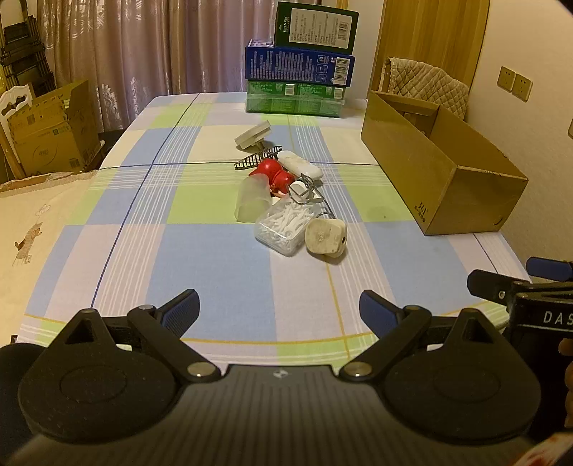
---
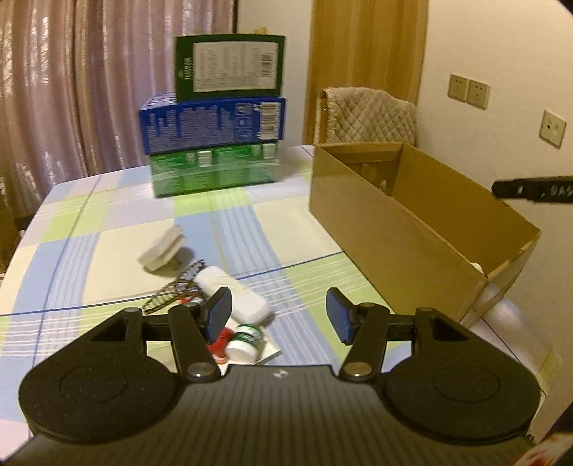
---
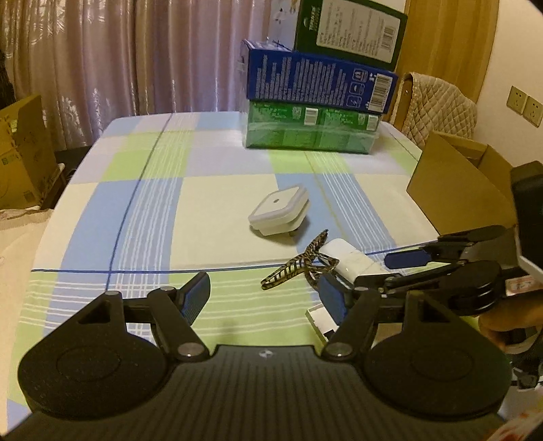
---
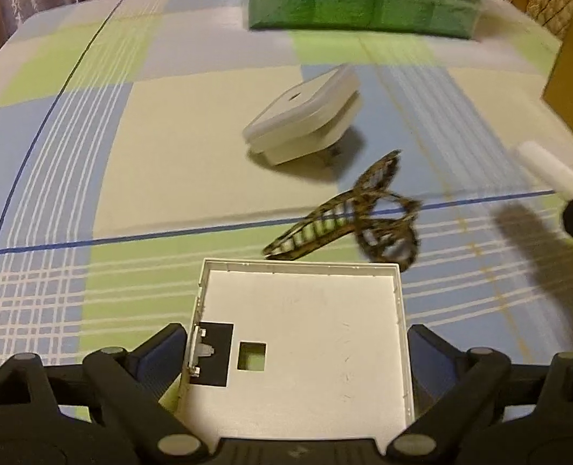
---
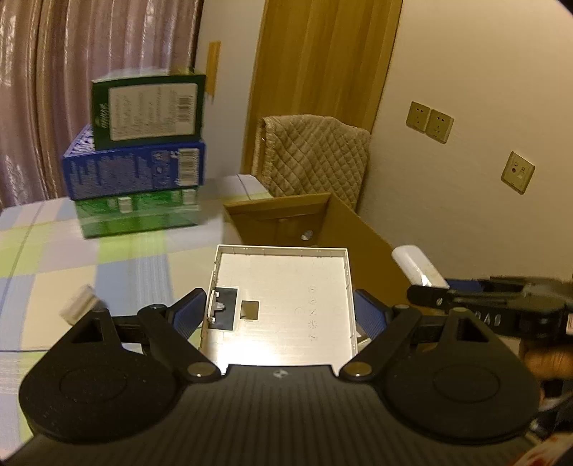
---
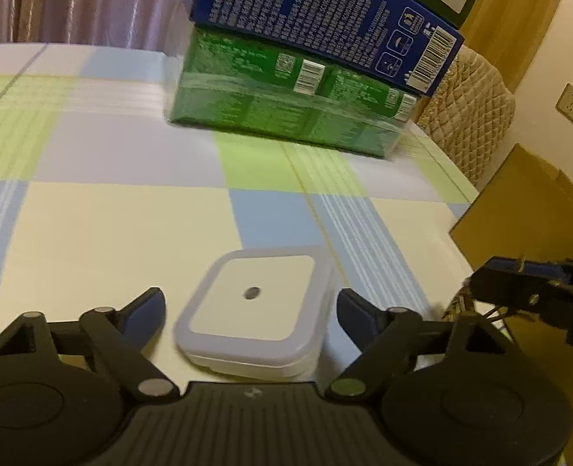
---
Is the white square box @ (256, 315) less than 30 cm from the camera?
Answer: Yes
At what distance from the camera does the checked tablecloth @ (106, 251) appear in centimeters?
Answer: 16.6 cm
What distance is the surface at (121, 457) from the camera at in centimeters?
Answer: 3.9 cm
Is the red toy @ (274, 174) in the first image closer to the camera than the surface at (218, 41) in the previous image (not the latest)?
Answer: Yes
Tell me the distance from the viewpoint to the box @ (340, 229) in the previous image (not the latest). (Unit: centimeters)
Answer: 49.4 cm
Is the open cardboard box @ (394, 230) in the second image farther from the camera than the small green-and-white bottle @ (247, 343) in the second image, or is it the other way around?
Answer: The open cardboard box
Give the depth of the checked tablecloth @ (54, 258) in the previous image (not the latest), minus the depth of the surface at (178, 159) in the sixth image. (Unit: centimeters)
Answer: 14.8 cm
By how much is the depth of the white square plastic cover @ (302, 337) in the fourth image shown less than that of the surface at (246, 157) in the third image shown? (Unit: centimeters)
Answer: 28.0 cm
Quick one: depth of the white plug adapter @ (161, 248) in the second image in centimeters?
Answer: 31.6 cm
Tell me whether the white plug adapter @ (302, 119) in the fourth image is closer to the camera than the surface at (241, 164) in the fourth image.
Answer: Yes
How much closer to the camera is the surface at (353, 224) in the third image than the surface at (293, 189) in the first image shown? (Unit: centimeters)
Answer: 6.9 cm
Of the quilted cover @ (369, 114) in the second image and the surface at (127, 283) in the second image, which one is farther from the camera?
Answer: The quilted cover @ (369, 114) in the second image
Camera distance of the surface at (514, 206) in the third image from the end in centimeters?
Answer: 23.8 cm
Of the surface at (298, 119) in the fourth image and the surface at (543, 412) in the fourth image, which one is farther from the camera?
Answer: The surface at (298, 119) in the fourth image
